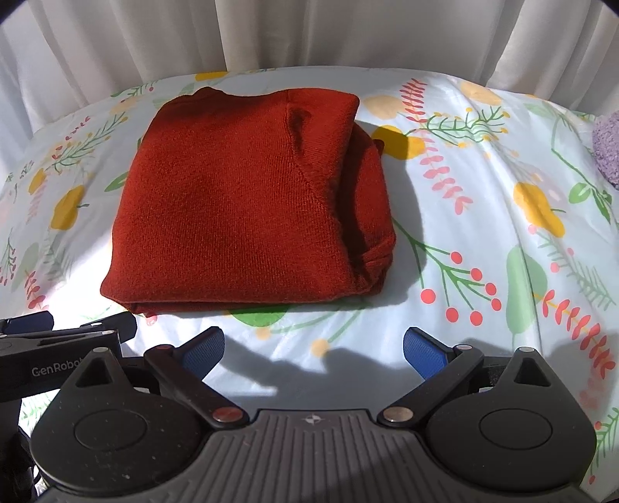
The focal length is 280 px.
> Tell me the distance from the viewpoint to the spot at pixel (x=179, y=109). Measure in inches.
Approximately 10.6 inches
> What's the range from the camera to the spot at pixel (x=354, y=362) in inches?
Approximately 7.7 inches
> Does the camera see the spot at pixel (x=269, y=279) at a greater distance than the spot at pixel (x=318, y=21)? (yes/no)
No
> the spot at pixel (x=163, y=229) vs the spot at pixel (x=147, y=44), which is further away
The spot at pixel (x=147, y=44)
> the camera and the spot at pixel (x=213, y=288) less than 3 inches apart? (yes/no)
No
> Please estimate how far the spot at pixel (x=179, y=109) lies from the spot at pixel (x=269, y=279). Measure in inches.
Approximately 9.3 inches
